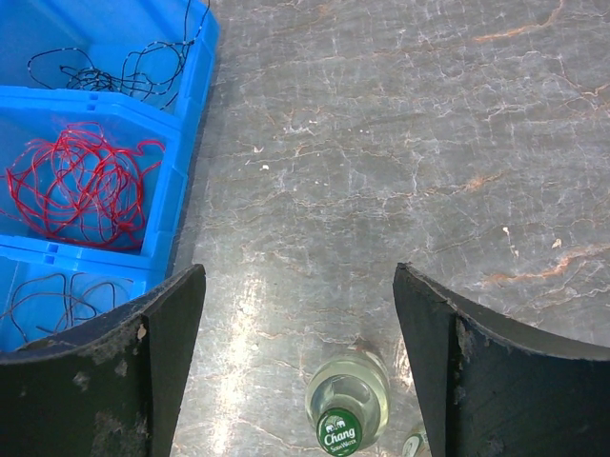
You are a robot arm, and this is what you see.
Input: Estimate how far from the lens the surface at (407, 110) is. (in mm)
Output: That's 415 mm.
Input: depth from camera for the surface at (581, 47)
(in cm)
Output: It's roughly 39.1 cm from the lens.
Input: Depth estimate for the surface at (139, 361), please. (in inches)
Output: 3.6 in, roughly.
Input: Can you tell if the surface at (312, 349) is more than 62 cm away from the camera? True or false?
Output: False.
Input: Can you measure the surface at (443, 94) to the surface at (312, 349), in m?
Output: I'd say 0.313 m.
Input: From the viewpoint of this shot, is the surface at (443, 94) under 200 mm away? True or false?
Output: False.
